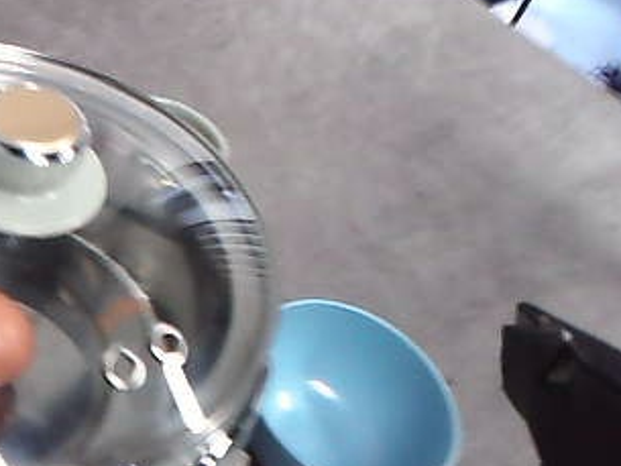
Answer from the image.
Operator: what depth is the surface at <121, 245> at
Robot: The depth is 47.7 cm.
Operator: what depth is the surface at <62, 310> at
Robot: The depth is 47.9 cm.
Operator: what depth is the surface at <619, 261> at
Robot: The depth is 78.6 cm.
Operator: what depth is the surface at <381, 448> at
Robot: The depth is 52.1 cm.
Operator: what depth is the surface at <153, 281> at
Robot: The depth is 47.4 cm.
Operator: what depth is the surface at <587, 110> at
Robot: The depth is 96.0 cm.
